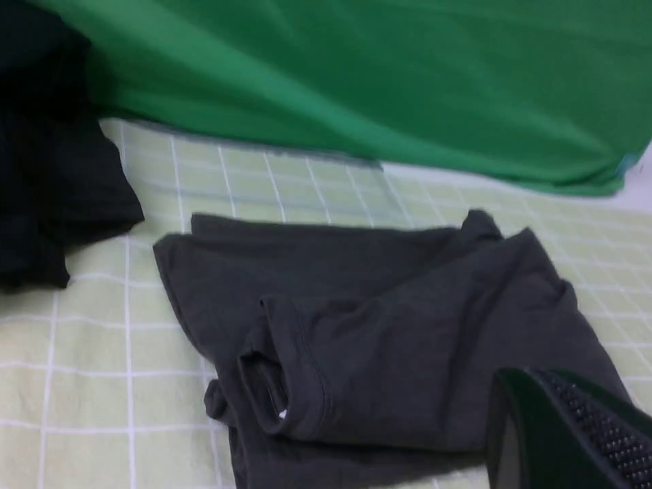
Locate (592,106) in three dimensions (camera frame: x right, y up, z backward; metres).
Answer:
(0.319, 0.166, -0.751)

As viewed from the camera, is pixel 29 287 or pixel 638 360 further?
pixel 638 360

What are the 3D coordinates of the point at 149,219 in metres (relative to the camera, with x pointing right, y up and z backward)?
(-0.145, 0.021, -0.500)

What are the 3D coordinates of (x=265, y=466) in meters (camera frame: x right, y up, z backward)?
(-0.033, -0.123, -0.339)

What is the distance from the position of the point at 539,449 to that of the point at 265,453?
0.905 ft

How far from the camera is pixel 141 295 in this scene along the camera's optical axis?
43.9 centimetres

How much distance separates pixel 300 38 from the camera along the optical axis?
596 mm

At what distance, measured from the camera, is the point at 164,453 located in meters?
0.35

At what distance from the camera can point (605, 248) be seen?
751 millimetres

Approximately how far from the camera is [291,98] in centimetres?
62.8

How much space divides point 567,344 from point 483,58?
0.33 metres

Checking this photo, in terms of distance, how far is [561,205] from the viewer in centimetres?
79.8

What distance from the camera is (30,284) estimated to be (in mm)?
408

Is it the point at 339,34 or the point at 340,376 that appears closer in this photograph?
the point at 340,376

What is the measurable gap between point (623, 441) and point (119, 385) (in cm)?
34.0

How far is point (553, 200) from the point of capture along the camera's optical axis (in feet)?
2.64

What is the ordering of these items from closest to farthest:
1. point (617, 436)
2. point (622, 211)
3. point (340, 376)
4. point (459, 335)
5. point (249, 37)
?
point (617, 436) → point (340, 376) → point (459, 335) → point (249, 37) → point (622, 211)

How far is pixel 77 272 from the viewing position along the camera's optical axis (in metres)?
0.43

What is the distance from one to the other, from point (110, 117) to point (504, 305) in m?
0.40

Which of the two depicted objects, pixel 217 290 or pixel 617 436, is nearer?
pixel 617 436

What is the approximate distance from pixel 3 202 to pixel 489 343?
1.148 ft

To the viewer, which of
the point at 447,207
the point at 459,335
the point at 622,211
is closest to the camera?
the point at 459,335

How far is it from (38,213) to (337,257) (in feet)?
0.80
